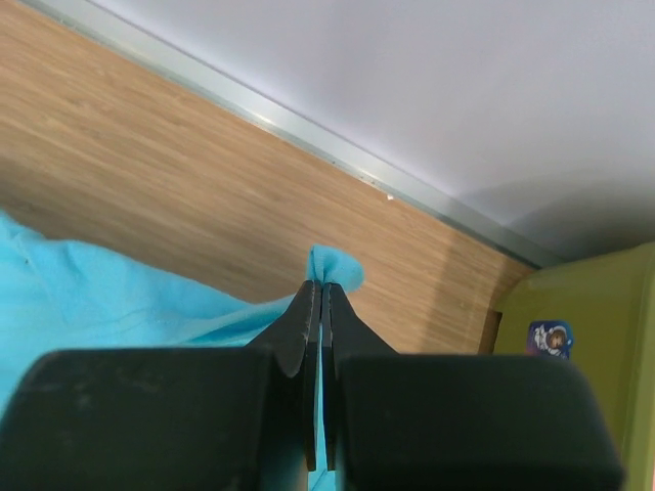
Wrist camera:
Of the two, the point at (290,249) and the point at (416,42), which one is farther back? Format: JSON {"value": "point at (290,249)"}
Which is the far one, the point at (197,312) or the point at (251,107)? Format: JSON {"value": "point at (251,107)"}
What's the distance to the point at (24,306) from the camera position? I need it in millimeters. No need to be exact. Format: JSON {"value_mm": 254}
